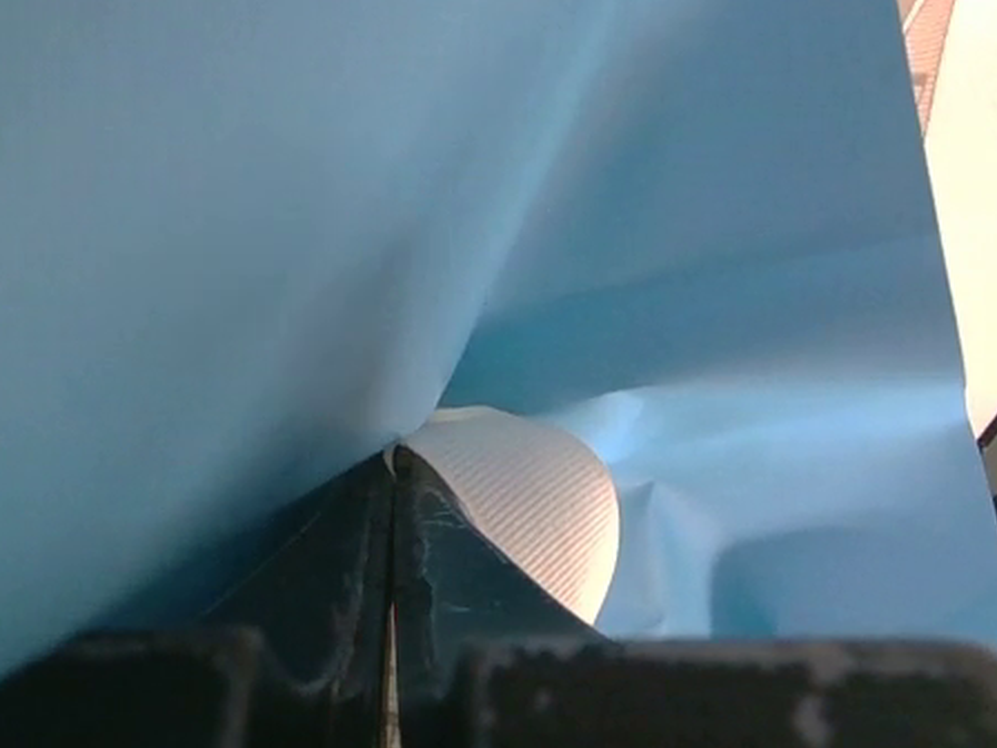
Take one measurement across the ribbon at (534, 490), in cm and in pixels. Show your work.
Actual span ~ 3.5 cm
Opposite edges: (444, 410), (615, 562)
Apparent span = sqrt((615 - 444)**2 + (562 - 410)**2) = 229 px
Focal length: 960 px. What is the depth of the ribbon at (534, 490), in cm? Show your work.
Distance = focal length * actual span / apparent span = 960 * 3.5 / 229 = 14.7 cm
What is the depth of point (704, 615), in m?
0.211
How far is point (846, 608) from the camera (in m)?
0.221
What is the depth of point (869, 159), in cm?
17.0
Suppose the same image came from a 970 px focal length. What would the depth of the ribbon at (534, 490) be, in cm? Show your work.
Distance = focal length * actual span / apparent span = 970 * 3.5 / 229 = 14.8 cm
